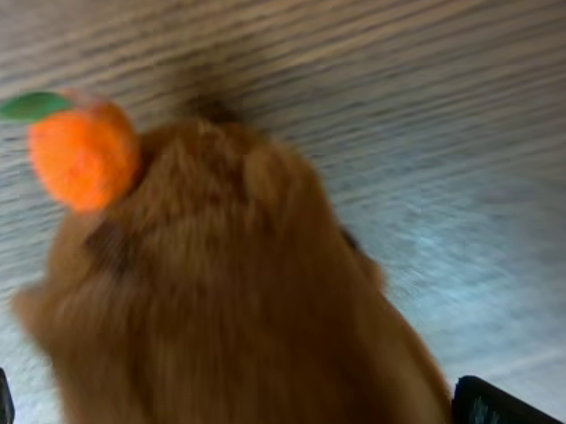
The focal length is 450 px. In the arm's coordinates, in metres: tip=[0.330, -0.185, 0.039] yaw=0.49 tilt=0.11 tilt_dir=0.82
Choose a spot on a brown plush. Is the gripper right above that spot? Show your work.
Brown plush: pixel (244, 366)
Where the gripper would land: (222, 281)
Offset right in the image: about 0.000 m
Offset up in the image: about 0.017 m (measured in the arm's xy plane; from this camera angle, the point appears below the landing spot)
Image right, in the arm's axes = (cos(yaw), sin(yaw)) = (cos(0.49), sin(0.49)) = (0.882, 0.471)
Image up, in the arm's axes = (-sin(yaw), cos(yaw)) = (-0.471, 0.882)
Move = offset right * image right + offset up * image up = 0.000 * (0.882, 0.471) + 0.017 * (-0.471, 0.882) = (-0.008, 0.015) m
Goal = tip + move = (0.330, -0.185) + (-0.008, 0.015) = (0.322, -0.170) m
Distance to move = sqrt((-0.008)^2 + 0.015^2) = 0.017 m
Lined up (within 0.02 m)? 0.017 < 0.02, so yes
